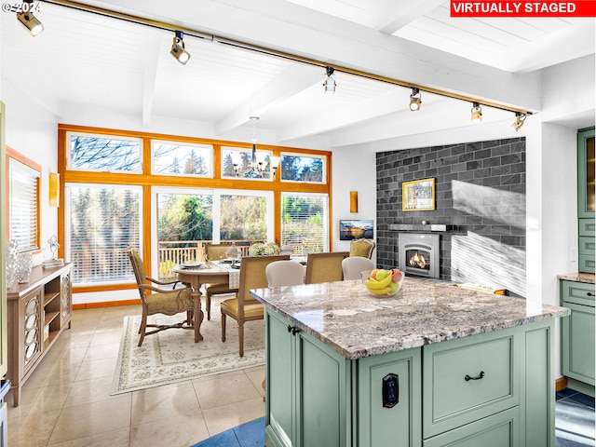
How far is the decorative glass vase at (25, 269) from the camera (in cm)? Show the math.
Edges: (25, 251), (24, 283)
True size ≈ 28.1 cm
Size in the image = sqrt((25 - 24)^2 + (283 - 251)^2) = 32 px
Focal length ≈ 350 px
Distance = focal length * true size / size in the image = 350 * 28.1 / 32 = 307.3 cm
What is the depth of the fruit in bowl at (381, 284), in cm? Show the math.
Edges: (363, 281), (403, 281)
True size ≈ 22.6 cm
Size in the image = 403 - 363 = 40 px
Distance = focal length * true size / size in the image = 350 * 22.6 / 40 = 197.8 cm
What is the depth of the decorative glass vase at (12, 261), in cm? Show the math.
Edges: (11, 239), (11, 288)
True size ≈ 39.2 cm
Size in the image = 288 - 239 = 49 px
Distance = focal length * true size / size in the image = 350 * 39.2 / 49 = 280.0 cm
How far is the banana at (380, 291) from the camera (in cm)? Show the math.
Edges: (368, 291), (390, 289)
True size ≈ 12.4 cm
Size in the image = sqrt((390 - 368)^2 + (291 - 289)^2) = 22 px
Distance = focal length * true size / size in the image = 350 * 12.4 / 22 = 197.3 cm
